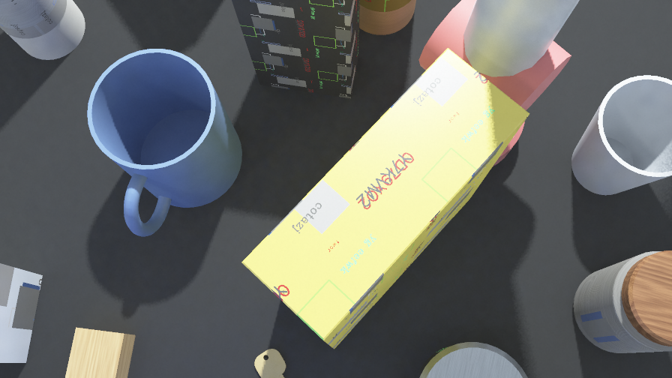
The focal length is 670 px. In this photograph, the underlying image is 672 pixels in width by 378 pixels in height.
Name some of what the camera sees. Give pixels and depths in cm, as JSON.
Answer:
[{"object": "cup", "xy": [629, 136], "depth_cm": 54.2}, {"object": "mug", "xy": [160, 127], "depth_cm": 56.8}, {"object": "key", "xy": [270, 364], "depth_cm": 51.8}, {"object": "box", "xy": [387, 198], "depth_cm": 35.1}]

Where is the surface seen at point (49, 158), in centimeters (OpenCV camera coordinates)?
(-24.1, -2.6, 56.8)

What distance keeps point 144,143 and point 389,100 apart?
0.210 m

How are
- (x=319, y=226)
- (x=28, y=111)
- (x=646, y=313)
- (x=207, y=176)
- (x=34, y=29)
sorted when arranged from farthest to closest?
1. (x=28, y=111)
2. (x=34, y=29)
3. (x=207, y=176)
4. (x=646, y=313)
5. (x=319, y=226)

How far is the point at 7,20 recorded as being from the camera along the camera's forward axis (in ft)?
1.718

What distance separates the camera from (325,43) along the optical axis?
48.3 cm

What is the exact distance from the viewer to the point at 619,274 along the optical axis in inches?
17.48

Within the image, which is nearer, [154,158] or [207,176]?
[207,176]

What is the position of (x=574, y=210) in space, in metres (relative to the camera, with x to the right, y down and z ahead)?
(0.193, 0.017, 0.546)

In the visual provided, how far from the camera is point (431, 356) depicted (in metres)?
0.507

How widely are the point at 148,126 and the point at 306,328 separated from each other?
21.1 centimetres

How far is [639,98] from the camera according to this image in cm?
49.6

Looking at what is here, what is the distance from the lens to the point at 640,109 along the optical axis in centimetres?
50.8

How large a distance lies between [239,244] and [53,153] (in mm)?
179

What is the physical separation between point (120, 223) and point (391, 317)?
0.764 feet

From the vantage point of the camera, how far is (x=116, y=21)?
599 millimetres

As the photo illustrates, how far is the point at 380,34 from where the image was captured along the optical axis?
588 millimetres

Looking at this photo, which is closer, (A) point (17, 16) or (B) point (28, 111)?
(A) point (17, 16)
